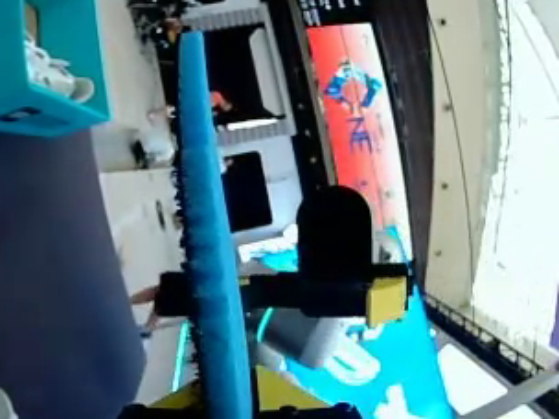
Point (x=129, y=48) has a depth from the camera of 5.61 m.
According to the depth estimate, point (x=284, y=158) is 7.97 m from the camera.
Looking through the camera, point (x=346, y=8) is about 7.43 m away.
